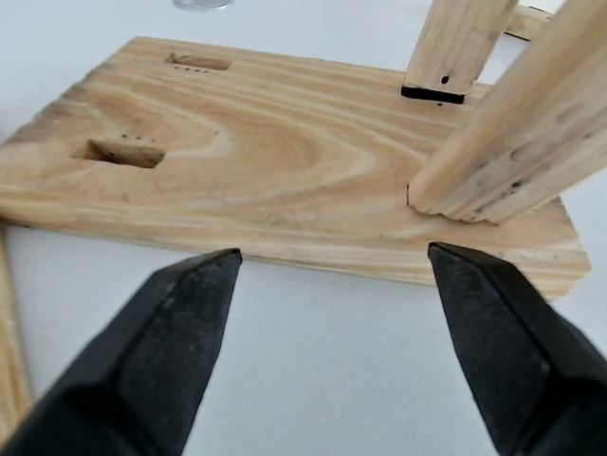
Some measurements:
1. Compute the depth of the spot at pixel (360, 336) in camera coordinates.
0.127 m.
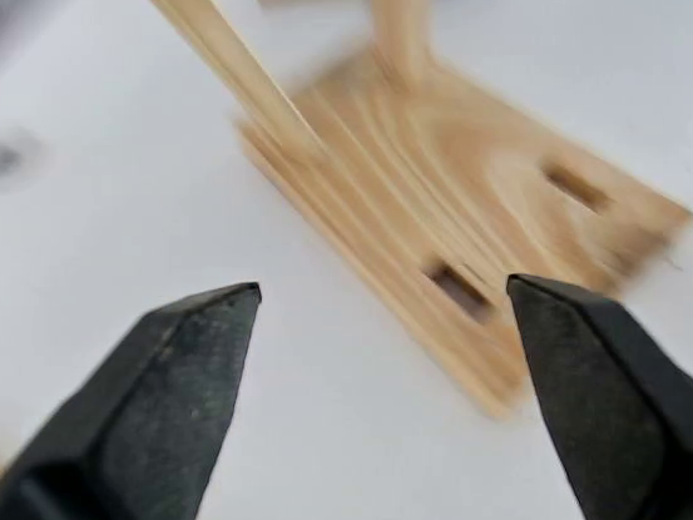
2. Compute the depth of the spot at pixel (544, 258) in camera coordinates.
0.189 m.
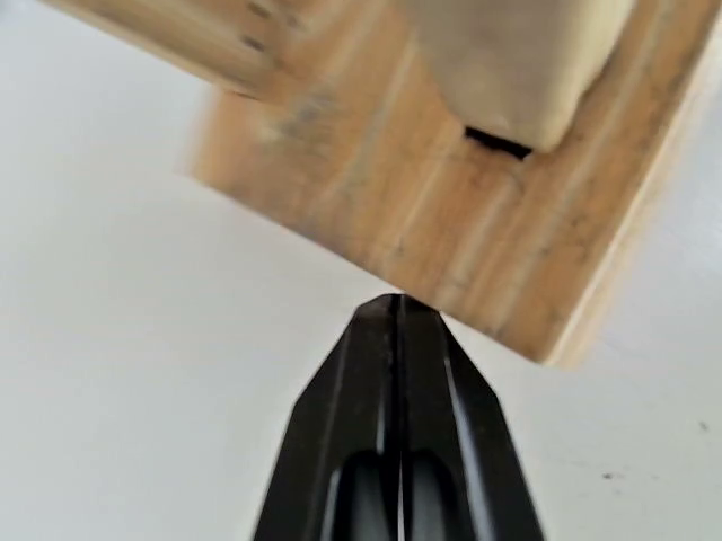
3. Compute the depth of the spot at pixel (353, 193) in camera coordinates.
0.093 m.
